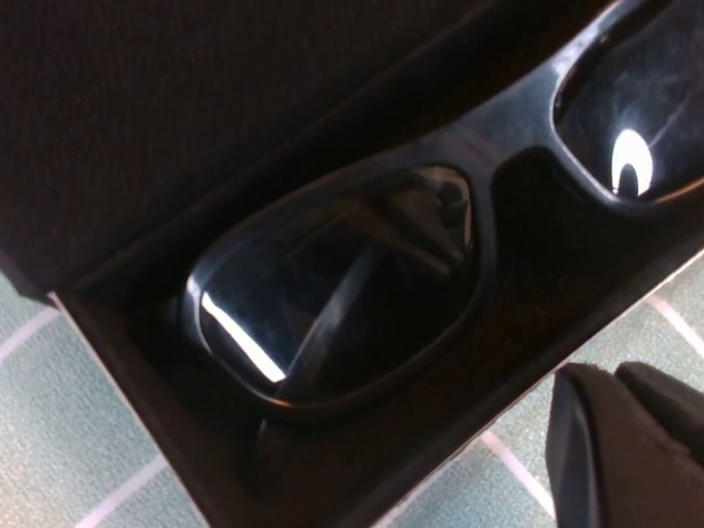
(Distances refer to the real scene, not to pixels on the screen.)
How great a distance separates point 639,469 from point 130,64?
0.097 metres

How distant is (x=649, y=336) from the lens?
0.155 metres

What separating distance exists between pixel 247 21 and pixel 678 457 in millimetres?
92

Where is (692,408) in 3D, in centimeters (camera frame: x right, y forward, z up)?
(4.7, 9.3, -2.0)

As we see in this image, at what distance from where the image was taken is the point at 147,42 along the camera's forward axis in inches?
4.48

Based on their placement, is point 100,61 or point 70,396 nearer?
point 100,61

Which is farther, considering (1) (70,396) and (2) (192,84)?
(1) (70,396)

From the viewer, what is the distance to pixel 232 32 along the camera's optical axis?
115 mm

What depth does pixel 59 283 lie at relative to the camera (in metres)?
0.116

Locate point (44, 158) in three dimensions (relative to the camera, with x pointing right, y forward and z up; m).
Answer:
(-0.051, 0.113, 0.017)

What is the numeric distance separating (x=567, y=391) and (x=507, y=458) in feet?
0.170

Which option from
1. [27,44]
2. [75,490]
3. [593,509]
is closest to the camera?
[593,509]

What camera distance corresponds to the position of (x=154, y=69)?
0.374 ft

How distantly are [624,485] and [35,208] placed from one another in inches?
3.82

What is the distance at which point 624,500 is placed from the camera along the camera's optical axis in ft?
0.224

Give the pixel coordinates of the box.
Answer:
(119, 332)

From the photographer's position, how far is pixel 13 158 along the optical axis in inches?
4.41

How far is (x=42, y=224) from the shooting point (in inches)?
4.47
